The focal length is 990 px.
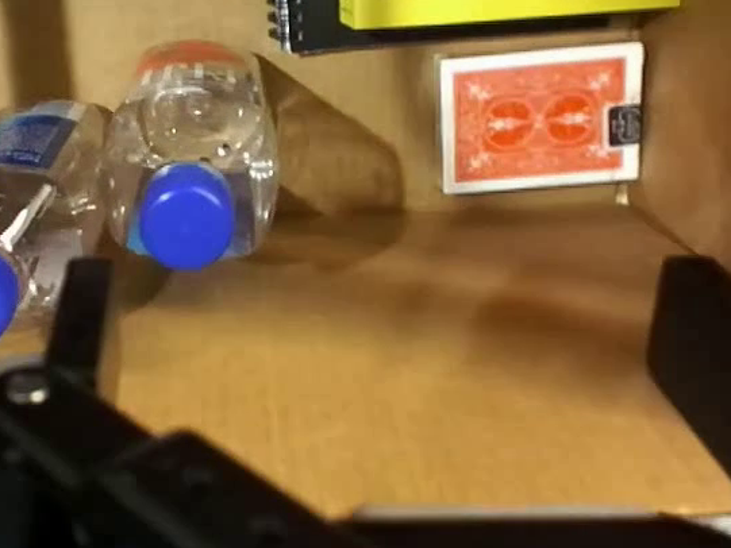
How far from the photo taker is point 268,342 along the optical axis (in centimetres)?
36.3

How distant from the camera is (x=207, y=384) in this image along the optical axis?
1.091 ft

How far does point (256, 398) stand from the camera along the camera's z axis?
323 millimetres

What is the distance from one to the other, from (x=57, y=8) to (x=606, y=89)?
0.847 feet

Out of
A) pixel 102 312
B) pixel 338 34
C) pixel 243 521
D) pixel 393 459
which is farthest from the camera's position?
pixel 338 34

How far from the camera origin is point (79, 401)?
0.11 m

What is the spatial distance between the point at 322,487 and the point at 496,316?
13.4cm

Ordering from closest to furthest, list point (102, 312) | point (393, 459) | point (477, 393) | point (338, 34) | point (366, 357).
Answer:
point (102, 312) < point (393, 459) < point (477, 393) < point (366, 357) < point (338, 34)

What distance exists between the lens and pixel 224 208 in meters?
0.31

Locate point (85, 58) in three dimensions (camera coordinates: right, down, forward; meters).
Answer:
(-0.133, -0.103, 0.454)

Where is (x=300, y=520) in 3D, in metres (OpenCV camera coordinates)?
(-0.006, 0.022, 0.090)

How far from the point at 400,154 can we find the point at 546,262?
0.10 meters

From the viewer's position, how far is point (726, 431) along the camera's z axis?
0.15 meters

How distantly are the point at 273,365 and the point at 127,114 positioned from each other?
109 mm

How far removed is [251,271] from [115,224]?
8.9 cm

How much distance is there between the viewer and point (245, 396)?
32.5 centimetres

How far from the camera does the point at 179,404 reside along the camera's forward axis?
318mm

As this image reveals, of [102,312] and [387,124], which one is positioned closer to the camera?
[102,312]

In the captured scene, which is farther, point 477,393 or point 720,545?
point 477,393

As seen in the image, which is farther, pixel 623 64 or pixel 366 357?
pixel 623 64

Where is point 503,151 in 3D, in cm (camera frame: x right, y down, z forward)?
(6.4, -5.8, 48.2)

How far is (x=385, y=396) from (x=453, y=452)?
3.8 centimetres

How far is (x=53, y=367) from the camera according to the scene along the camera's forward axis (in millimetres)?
117
